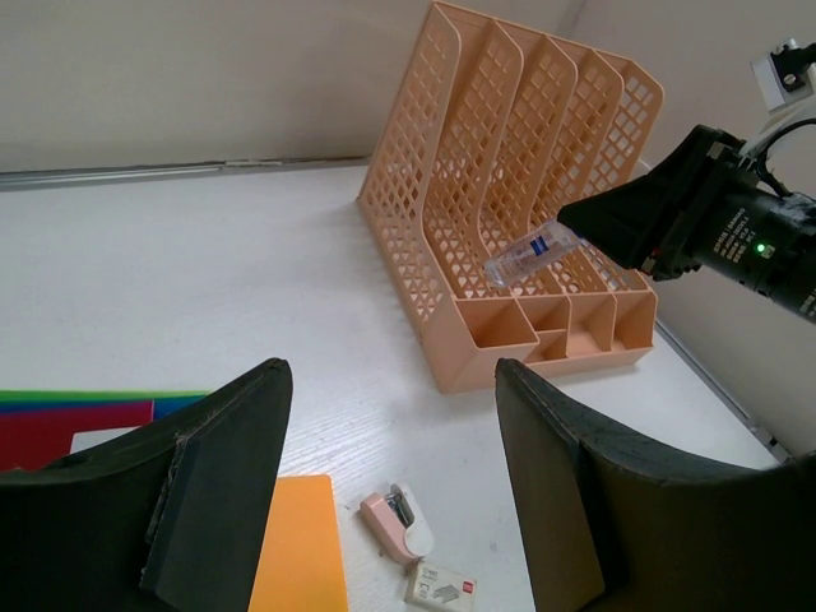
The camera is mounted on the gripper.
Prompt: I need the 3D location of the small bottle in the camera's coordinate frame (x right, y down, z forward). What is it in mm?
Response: [112, -58, 401]

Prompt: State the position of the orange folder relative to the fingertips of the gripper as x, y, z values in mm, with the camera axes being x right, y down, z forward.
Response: [-74, 172, 200]

